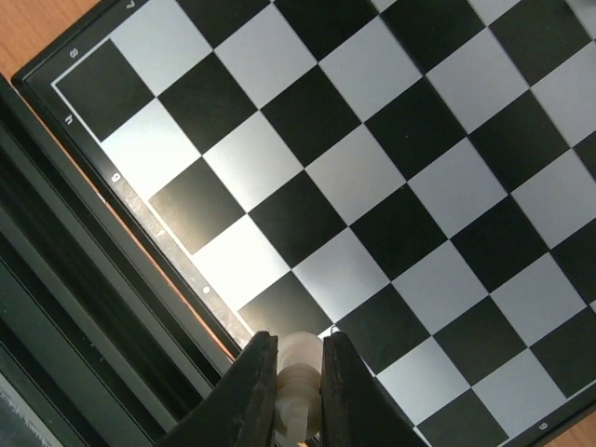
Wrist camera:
<question>Guess how far pixel (516, 79) is from the lens. Use cm. Tell me briefly.</question>
<answer>Pixel (516, 79) has a depth from the camera of 15.3 cm.</answer>
<question>Do you think pixel (210, 351) or pixel (128, 88) is closer to the camera? Tell me briefly.</question>
<answer>For pixel (210, 351) versus pixel (128, 88), closer to the camera is pixel (128, 88).</answer>
<question>does the camera sit more than 10 cm from pixel (439, 65)</question>
<answer>yes</answer>
<question>Please give distance of pixel (48, 80) from pixel (439, 65). Use cm. Tell me briefly.</question>
<answer>Pixel (48, 80) and pixel (439, 65) sit about 16.8 cm from each other.</answer>
